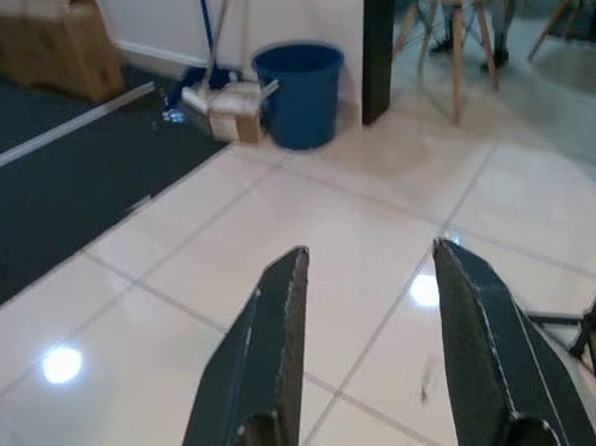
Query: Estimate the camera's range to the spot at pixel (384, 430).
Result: About 903 mm
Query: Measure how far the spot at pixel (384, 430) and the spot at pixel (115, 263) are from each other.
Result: About 761 mm
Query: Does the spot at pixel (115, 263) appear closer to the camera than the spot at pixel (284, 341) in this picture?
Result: No
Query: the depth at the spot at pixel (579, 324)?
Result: About 927 mm
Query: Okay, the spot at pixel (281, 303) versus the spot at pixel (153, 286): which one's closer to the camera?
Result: The spot at pixel (281, 303)
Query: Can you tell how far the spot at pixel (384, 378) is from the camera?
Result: About 976 mm
